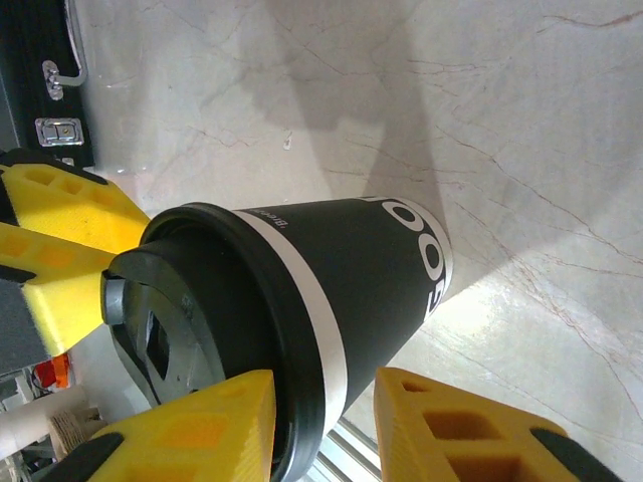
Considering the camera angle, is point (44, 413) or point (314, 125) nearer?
point (314, 125)

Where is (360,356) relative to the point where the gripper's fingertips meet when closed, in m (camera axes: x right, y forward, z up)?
(0.011, 0.019, 0.003)

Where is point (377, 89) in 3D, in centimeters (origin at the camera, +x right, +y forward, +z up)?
(2.9, 18.6, 7.2)

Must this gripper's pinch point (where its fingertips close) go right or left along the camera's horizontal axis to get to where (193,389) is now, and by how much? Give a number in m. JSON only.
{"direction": "left", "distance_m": 0.036}

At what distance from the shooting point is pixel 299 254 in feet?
0.36

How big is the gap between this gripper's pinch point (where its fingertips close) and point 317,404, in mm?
8

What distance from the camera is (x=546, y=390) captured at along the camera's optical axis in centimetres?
16.5

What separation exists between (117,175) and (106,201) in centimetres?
28.1

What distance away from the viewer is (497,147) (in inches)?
6.13

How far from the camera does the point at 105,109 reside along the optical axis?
40.0cm

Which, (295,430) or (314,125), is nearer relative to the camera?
(295,430)

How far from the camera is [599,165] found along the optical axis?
13.5 cm

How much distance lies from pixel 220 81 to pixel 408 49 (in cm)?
14.2

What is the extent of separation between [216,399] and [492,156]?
13.8 centimetres

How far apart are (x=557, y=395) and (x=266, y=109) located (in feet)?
0.69

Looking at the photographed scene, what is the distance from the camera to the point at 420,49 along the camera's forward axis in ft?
0.55

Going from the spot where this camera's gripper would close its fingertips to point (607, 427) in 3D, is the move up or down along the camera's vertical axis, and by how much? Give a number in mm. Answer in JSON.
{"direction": "down", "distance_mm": 37}

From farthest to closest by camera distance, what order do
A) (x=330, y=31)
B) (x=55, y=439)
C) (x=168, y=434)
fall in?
(x=55, y=439), (x=330, y=31), (x=168, y=434)

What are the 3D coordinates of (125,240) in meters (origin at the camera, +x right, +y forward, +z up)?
(-0.085, 0.175, 0.001)

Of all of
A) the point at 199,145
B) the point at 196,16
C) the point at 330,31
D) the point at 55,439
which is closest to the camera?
the point at 330,31

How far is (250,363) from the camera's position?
0.09 metres

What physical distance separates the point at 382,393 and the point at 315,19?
0.615ft

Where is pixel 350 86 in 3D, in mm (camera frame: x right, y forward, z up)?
(17, 196, 77)

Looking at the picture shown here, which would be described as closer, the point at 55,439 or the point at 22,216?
the point at 22,216

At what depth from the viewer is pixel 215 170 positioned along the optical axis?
0.29m

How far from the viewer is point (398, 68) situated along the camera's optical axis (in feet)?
0.58
